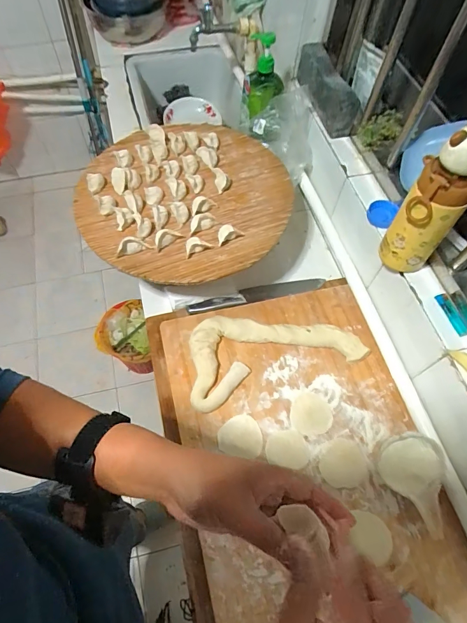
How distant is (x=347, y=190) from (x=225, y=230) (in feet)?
0.858

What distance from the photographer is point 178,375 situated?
65.7 centimetres

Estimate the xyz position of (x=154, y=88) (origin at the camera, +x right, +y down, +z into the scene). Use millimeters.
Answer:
(-266, -727, 1261)

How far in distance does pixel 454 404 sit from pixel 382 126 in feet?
1.690

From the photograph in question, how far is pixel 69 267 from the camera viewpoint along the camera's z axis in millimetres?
1659

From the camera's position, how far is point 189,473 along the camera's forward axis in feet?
0.885

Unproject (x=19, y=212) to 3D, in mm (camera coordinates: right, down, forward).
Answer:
(-1090, -491, 1853)

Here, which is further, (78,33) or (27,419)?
(78,33)

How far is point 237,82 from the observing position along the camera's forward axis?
45.78 inches

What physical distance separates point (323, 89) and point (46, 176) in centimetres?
153.0

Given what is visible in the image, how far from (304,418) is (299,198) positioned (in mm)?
532

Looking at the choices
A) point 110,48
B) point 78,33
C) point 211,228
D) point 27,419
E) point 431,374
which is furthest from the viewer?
point 78,33

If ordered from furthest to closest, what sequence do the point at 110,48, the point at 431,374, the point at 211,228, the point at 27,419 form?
the point at 110,48
the point at 211,228
the point at 431,374
the point at 27,419

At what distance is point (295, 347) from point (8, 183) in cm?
178.7

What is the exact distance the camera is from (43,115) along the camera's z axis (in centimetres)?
156.1

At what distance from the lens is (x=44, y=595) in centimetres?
24.2

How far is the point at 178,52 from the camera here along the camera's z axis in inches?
45.75

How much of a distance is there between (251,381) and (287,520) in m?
0.399

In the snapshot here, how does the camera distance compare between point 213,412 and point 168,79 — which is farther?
point 168,79

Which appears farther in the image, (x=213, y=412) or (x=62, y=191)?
(x=62, y=191)

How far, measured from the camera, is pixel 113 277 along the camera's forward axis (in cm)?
162.9

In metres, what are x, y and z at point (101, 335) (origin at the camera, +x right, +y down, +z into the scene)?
(-0.469, 0.092, 1.270)

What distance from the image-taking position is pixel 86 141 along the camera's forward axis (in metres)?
1.621
